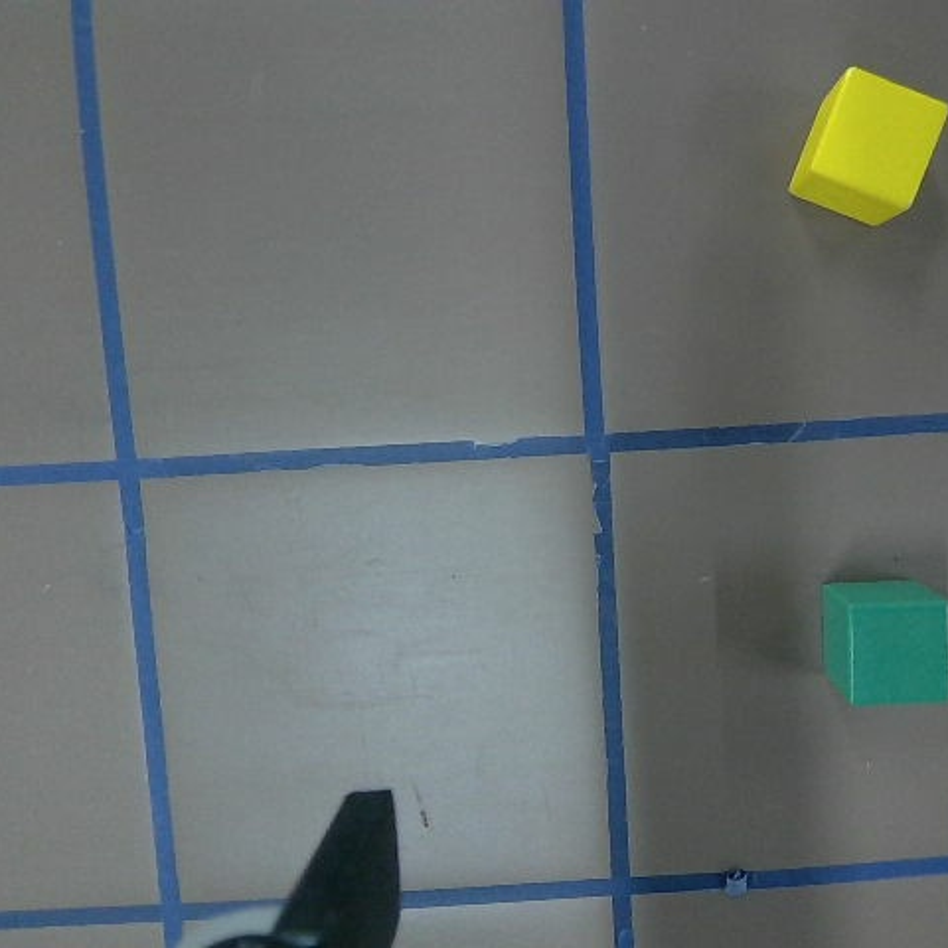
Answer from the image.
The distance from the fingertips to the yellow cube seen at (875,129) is 0.35 metres.
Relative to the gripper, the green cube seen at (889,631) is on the right.
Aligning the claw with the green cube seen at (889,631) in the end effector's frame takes 0.12 metres to the right and 0.04 metres down.
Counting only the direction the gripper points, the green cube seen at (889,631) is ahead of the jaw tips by 0.27 metres.
